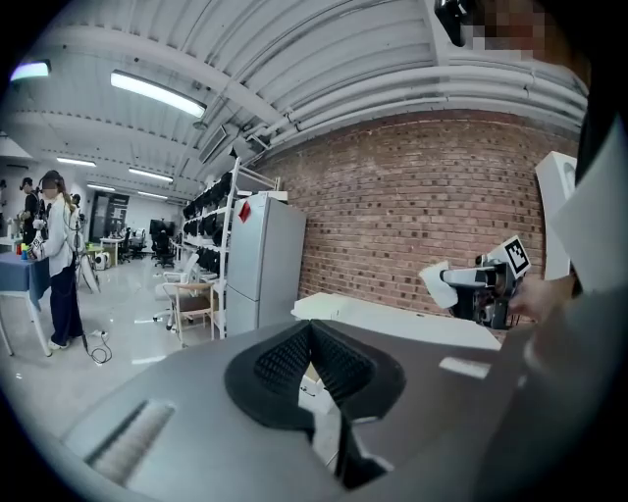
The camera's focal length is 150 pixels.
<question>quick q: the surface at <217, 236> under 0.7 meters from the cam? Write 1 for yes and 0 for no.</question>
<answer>0</answer>
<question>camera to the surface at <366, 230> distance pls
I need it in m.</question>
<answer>Depth: 1.2 meters.</answer>
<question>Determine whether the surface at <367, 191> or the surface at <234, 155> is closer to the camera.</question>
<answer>The surface at <367, 191> is nearer.</answer>
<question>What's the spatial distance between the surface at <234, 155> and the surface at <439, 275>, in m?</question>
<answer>Best guess: 2.6 meters.</answer>
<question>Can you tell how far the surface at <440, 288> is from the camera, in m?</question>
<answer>It's 0.2 meters away.</answer>
